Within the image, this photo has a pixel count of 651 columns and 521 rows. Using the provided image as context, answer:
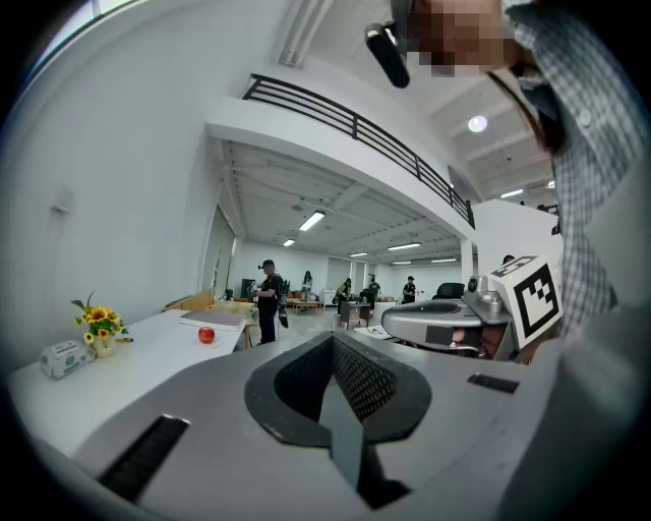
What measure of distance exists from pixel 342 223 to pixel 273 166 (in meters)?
2.333

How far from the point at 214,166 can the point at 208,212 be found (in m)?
0.631

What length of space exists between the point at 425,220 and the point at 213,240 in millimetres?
4650

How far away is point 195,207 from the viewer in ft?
4.415

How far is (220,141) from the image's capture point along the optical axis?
1.204 m

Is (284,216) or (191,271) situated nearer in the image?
(191,271)

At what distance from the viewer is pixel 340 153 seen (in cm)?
150.1

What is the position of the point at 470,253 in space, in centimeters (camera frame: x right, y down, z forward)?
(369.1, -15.3, 315.8)

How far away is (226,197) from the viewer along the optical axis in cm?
250.6

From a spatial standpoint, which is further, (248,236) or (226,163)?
(248,236)

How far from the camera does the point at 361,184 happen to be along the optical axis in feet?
6.919

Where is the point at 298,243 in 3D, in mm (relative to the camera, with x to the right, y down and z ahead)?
(-1115, -595, 5589)

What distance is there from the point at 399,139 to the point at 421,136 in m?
1.095

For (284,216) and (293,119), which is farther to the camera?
(284,216)

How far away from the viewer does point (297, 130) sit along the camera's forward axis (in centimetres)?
128.6

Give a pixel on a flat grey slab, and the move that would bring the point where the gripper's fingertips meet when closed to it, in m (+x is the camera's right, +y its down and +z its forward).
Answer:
[214, 317], offset (-0.753, 0.326, 0.717)

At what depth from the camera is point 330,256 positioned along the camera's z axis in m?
5.683

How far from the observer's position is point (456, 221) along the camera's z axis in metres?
2.822
